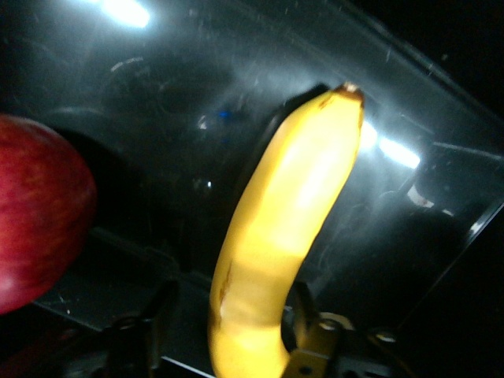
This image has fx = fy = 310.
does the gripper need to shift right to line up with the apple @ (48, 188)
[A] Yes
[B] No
[B]
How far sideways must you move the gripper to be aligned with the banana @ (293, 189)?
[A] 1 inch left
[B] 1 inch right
[B]
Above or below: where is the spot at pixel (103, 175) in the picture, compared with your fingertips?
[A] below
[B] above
[B]
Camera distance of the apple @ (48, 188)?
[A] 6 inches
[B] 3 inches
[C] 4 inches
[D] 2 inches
[C]
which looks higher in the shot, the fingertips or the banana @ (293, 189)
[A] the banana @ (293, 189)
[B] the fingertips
[A]
